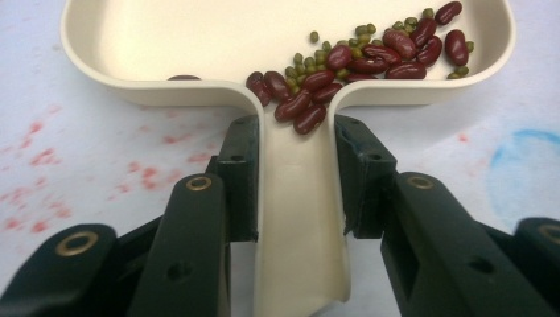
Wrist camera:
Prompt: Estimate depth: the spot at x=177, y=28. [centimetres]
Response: It's about 12.1 centimetres away.

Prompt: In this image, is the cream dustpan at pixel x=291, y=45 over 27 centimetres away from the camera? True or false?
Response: False

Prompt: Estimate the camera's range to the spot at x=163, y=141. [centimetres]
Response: The spot at x=163, y=141 sits about 11.9 centimetres away.

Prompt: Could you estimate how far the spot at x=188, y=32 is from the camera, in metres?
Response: It's roughly 0.121 metres from the lens.

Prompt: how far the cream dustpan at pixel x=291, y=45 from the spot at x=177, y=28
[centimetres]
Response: They're about 4.9 centimetres apart.

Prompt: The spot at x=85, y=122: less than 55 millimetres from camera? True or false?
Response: False

